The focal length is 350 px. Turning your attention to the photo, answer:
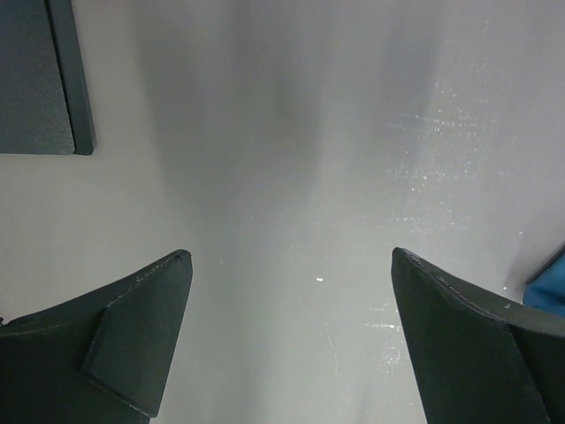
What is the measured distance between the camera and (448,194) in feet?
0.671

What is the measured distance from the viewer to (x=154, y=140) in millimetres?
196

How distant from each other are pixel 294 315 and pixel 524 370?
0.201 metres

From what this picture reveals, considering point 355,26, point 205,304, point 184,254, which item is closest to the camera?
point 184,254

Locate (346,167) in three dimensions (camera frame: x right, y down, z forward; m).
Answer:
(0.037, -0.026, 0.200)

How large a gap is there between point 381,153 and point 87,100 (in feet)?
0.535

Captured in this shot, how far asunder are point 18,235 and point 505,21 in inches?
12.17

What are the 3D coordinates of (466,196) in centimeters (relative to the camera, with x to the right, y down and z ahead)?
(11.1, -1.0, 20.5)

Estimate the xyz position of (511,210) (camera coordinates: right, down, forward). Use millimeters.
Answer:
(141, -1, 208)

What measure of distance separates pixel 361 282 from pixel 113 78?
0.195m

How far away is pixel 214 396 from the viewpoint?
303 millimetres

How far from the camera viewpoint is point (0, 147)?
7.65 inches

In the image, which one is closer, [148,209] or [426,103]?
[426,103]

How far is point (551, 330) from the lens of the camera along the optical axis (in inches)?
2.46

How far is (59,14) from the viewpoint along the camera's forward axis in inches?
6.53

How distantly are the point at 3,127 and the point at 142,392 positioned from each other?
17.2cm

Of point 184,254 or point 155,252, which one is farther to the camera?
point 155,252

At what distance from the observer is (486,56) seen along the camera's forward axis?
0.169 m

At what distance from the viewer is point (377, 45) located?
0.555ft

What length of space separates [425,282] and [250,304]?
16.4 centimetres

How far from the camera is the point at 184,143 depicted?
0.645ft

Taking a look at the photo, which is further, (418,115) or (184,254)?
(418,115)

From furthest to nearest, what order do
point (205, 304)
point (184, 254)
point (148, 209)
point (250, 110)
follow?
point (205, 304) > point (148, 209) > point (250, 110) > point (184, 254)
